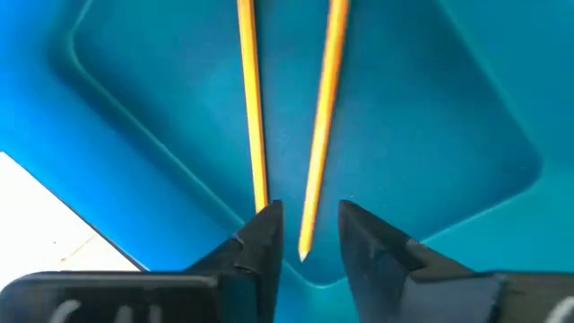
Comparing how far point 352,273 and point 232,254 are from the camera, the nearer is point 232,254.
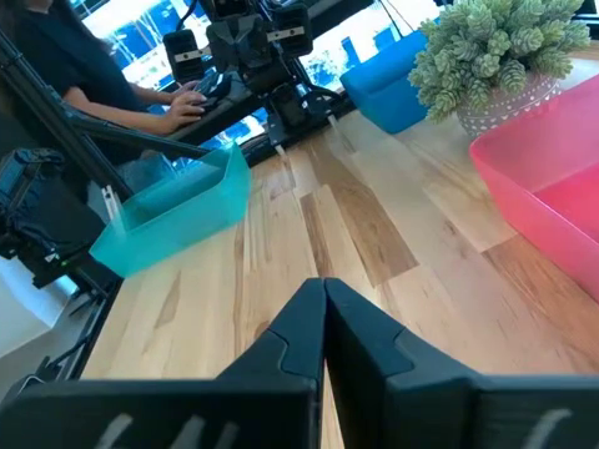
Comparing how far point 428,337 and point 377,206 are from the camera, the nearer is point 428,337.
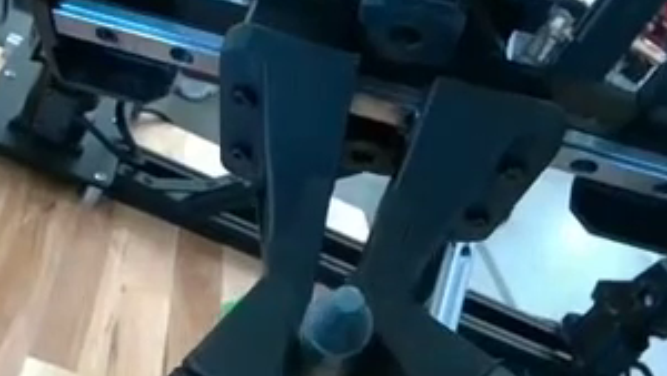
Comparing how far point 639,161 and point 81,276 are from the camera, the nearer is point 639,161.
